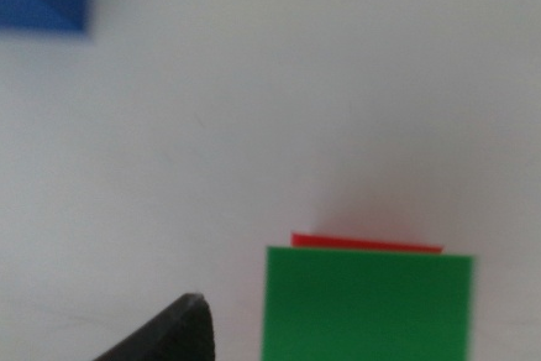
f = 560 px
Question: If the hand keeps moving straight where it points, how far until the fingertips are level with the green cube at (366, 323) (centimeters)? Format: JSON
Answer: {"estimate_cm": 1.8}

Question: how much left or right till im lined up with the green cube at (366, 323)
Measure in centimeters. Format: JSON Positive means left.
Answer: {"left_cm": 0.2}

